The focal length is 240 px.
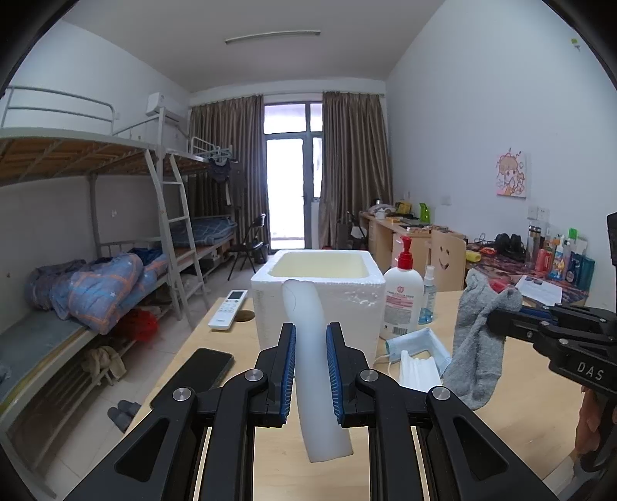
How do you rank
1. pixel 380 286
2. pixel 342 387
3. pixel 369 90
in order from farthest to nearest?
1. pixel 369 90
2. pixel 380 286
3. pixel 342 387

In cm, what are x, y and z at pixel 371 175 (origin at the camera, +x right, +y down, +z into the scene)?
(95.8, -145.7, 346.4)

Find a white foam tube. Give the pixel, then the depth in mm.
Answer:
[314,370], 109 mm

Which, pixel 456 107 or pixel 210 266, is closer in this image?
pixel 456 107

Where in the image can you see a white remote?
(228,308)

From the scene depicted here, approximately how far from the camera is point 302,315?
13.1 centimetres

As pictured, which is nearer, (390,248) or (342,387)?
(342,387)

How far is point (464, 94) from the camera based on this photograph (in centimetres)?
125.4

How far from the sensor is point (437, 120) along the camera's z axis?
5.911 ft

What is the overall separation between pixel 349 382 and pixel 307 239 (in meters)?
3.91

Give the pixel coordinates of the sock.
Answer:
[480,347]

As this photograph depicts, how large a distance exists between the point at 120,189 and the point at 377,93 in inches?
158.65

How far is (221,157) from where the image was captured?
257.2cm

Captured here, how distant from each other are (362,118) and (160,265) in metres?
3.48

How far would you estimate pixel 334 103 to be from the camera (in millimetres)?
3111

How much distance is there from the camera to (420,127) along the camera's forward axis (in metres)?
2.20

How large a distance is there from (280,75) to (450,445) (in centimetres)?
431.2

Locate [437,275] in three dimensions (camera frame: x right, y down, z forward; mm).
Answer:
(698, 41, 1174)

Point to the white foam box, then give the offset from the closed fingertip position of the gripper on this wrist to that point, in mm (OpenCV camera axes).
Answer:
[353, 315], offset (56, 25, 166)

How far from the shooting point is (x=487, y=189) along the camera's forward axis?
1.31 metres

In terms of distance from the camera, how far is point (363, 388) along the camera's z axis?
0.245 ft
